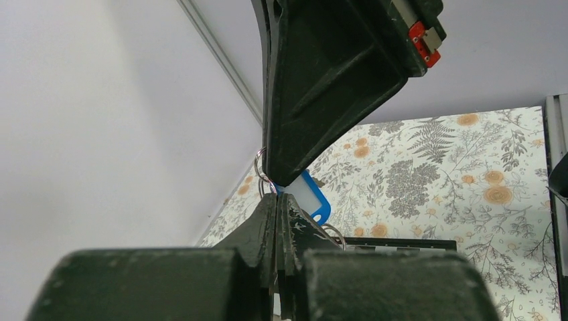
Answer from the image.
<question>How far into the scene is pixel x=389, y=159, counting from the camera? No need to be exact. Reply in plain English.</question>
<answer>The image puts pixel x=389, y=159 at a depth of 655 mm.</answer>
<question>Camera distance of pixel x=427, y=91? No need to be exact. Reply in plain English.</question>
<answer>The depth of pixel x=427, y=91 is 671 mm.</answer>
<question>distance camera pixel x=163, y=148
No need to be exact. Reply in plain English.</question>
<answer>Pixel x=163, y=148 appears at a camera distance of 726 mm.</answer>
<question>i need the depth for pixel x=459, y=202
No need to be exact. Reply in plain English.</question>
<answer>Seen from the camera, pixel x=459, y=202 lies at a depth of 498 mm.</answer>
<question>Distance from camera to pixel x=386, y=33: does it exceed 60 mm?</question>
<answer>yes</answer>
